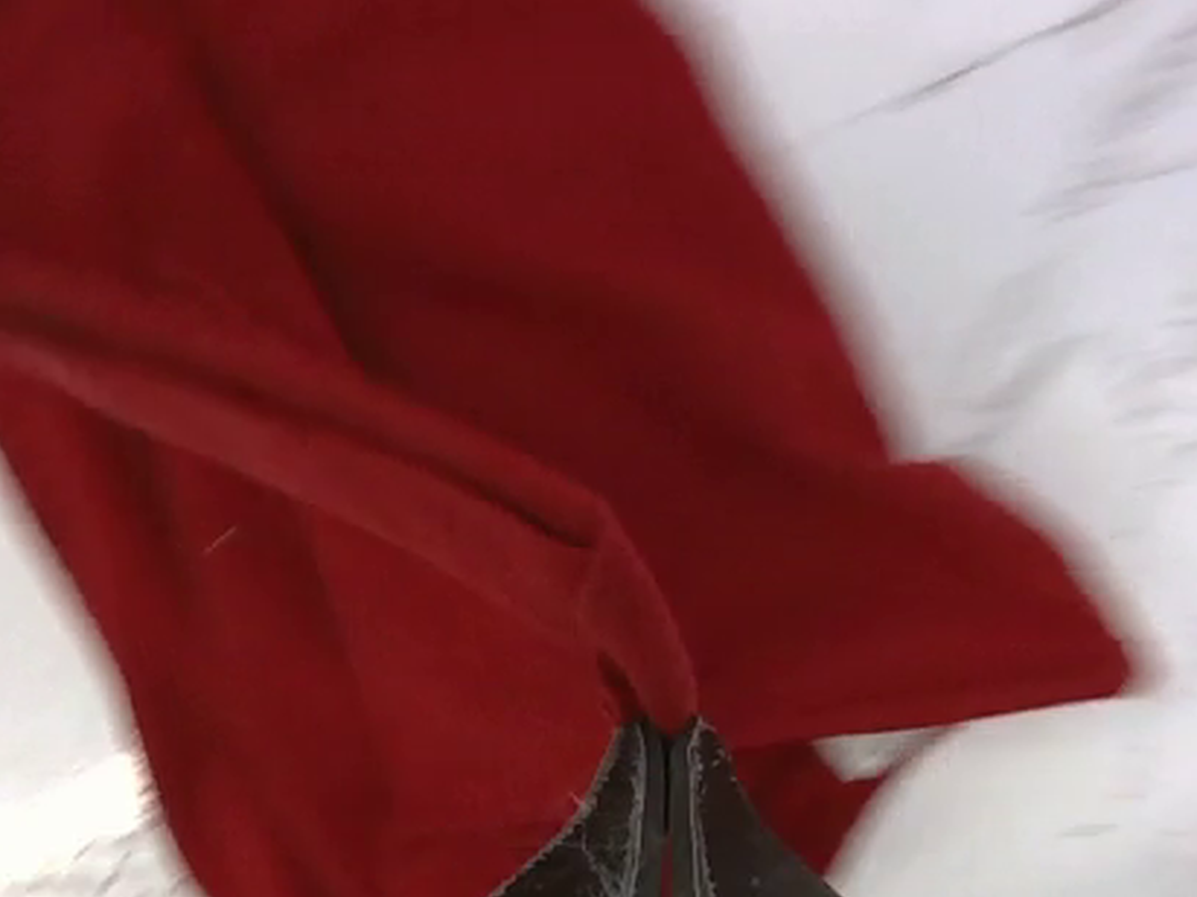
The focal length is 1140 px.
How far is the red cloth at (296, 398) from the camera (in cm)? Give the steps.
Actual size ~ 17.7 cm
Edges: (63, 560), (710, 114)
Apparent size = sqrt((710 - 63)**2 + (560 - 114)**2) = 786 px
Depth = focal length * actual size / apparent size = 1140 * 17.7 / 786 = 25.7 cm
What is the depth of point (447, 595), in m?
0.253
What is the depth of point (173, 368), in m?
0.233
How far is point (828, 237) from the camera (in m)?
0.277
